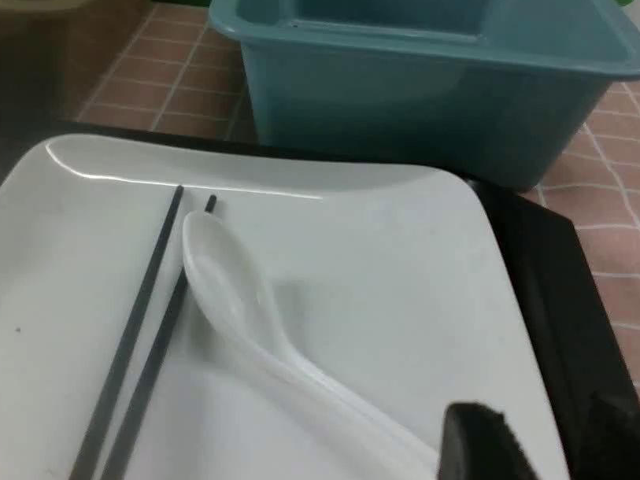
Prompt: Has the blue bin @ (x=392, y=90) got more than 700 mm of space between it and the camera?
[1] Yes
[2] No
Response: [2]

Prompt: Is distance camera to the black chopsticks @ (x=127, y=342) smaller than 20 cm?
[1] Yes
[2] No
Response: [2]

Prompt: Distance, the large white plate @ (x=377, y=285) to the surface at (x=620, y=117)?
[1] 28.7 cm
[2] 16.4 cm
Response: [1]

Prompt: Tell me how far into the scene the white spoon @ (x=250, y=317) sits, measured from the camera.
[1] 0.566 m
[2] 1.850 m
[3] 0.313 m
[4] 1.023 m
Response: [3]

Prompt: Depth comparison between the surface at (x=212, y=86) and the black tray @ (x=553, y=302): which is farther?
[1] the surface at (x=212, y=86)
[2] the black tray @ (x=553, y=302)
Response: [1]

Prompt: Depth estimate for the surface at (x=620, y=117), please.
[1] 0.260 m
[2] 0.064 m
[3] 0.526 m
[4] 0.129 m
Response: [3]

